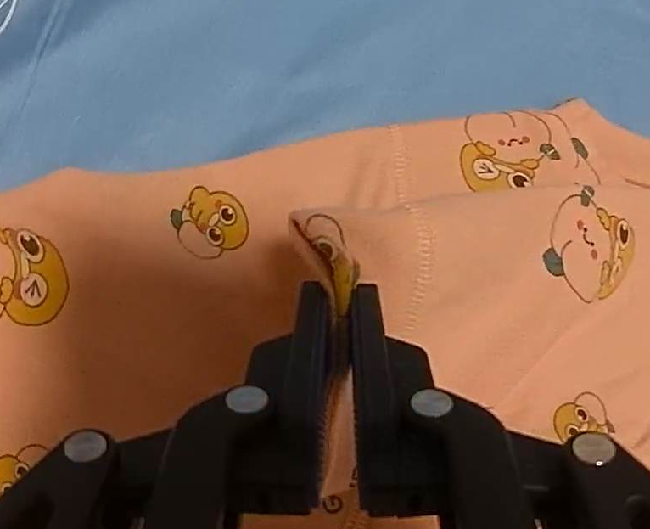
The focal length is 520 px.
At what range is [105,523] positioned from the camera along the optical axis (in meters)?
0.063

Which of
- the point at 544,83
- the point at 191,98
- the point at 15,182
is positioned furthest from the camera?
the point at 544,83

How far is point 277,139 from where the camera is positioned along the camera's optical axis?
0.587ft

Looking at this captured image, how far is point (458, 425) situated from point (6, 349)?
0.433 feet

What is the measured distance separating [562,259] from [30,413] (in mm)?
185

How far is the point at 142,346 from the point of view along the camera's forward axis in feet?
0.482

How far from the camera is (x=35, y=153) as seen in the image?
158 millimetres

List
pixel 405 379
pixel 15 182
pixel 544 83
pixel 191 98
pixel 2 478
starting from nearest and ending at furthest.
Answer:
pixel 405 379, pixel 2 478, pixel 15 182, pixel 191 98, pixel 544 83

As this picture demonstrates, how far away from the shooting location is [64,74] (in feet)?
0.546

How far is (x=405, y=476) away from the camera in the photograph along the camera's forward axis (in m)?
0.072

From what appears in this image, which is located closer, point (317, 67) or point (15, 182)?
point (15, 182)

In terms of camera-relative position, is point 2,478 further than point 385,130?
No

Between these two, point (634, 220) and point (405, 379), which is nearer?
point (405, 379)

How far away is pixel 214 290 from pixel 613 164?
18.0 cm

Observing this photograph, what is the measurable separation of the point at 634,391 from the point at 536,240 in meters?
0.074

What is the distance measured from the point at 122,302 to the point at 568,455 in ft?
0.409

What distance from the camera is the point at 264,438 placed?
0.078m

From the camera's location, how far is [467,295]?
0.163 metres

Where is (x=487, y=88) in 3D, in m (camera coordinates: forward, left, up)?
(0.207, -0.070, 0.074)

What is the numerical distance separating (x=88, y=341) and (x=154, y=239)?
37mm

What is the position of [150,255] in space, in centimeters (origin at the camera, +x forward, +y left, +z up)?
(15.1, 5.2, 0.2)

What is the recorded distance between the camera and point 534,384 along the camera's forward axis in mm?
165

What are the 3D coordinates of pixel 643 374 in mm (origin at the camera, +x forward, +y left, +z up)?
(175, -123, -49)
